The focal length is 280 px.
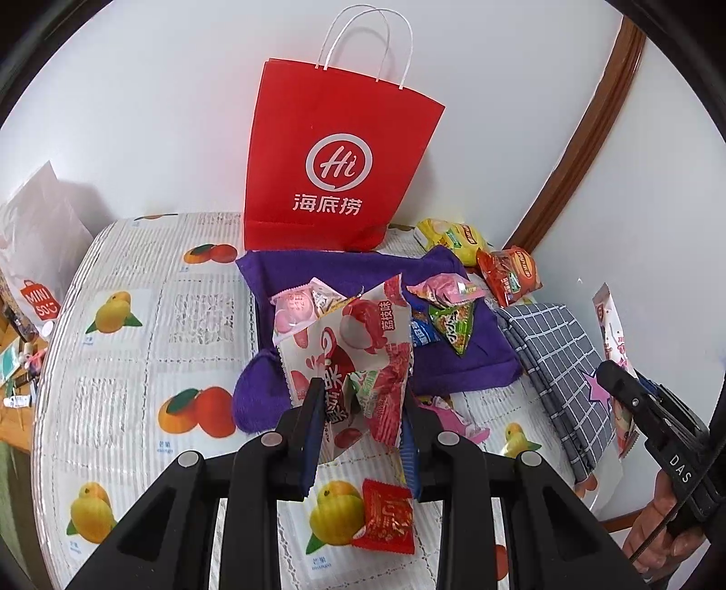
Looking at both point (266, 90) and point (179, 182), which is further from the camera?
point (179, 182)

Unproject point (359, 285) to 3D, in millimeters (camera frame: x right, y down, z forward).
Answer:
(1, -43, 400)

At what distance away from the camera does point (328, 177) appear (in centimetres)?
32.8

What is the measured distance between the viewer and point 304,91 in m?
0.226

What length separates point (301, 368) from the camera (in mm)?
131

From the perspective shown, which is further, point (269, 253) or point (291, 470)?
point (269, 253)

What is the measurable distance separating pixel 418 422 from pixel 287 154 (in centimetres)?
32.1

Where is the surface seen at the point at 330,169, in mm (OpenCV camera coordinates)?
(-35, -185, 319)

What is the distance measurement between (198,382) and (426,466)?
25.4 cm

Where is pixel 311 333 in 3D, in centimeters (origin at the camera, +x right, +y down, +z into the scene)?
(-2.1, 0.8, 12.6)

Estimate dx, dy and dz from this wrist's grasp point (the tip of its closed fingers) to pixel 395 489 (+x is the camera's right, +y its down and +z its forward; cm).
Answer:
(3.6, 13.1, 9.7)

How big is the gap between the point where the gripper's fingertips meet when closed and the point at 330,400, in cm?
1.9

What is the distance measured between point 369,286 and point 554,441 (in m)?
0.379

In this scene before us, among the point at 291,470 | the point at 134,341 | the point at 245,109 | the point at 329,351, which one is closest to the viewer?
the point at 291,470

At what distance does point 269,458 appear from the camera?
0.223 feet

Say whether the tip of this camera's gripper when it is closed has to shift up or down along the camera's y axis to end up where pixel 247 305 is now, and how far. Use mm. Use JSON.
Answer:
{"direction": "up", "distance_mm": 47}

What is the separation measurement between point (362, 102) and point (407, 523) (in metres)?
0.432

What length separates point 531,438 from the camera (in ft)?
1.029

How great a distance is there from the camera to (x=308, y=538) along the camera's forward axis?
0.597ft

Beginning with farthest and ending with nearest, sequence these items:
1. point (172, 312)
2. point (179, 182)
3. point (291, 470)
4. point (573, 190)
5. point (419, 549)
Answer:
1. point (573, 190)
2. point (179, 182)
3. point (172, 312)
4. point (419, 549)
5. point (291, 470)

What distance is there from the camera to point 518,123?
0.410 meters

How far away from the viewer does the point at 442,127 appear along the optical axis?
0.410 metres

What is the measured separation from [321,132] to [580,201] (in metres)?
0.667

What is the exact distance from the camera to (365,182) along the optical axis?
0.348m

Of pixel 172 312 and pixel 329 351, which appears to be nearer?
pixel 329 351

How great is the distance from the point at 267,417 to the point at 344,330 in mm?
164

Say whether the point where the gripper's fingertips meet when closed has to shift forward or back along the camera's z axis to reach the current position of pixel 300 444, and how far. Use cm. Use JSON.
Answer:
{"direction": "back", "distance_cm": 5.5}
